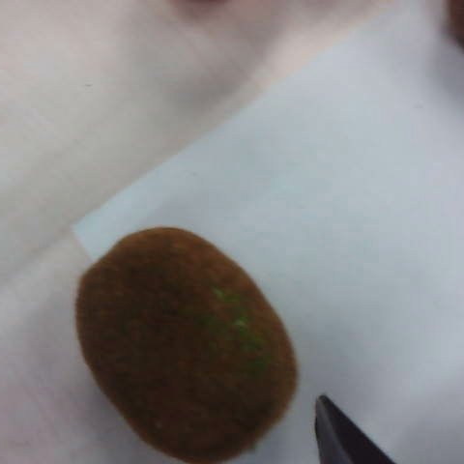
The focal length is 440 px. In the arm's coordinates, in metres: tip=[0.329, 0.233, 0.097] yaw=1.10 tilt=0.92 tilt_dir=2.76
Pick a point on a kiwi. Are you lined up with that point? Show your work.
Kiwi: pixel (188, 347)
Where the gripper would land, going straight down: (156, 401)
Offset right in the image ~ 0.008 m
Offset up in the image ~ 0.013 m
Image right, in the arm's axes = (cos(yaw), sin(yaw)) = (cos(1.10), sin(1.10)) = (0.454, 0.891)
Image up, in the arm's axes = (-sin(yaw), cos(yaw)) = (-0.891, 0.454)
Move = offset right * image right + offset up * image up = 0.008 * (0.454, 0.891) + 0.013 * (-0.891, 0.454) = (-0.008, 0.013) m
New position = tip + move = (0.329, 0.233) + (-0.008, 0.013) = (0.321, 0.246) m
Distance to move = sqrt((-0.008)**2 + 0.013**2) = 0.015 m
Lined up (within 0.02 m)? 0.015 < 0.02, so yes
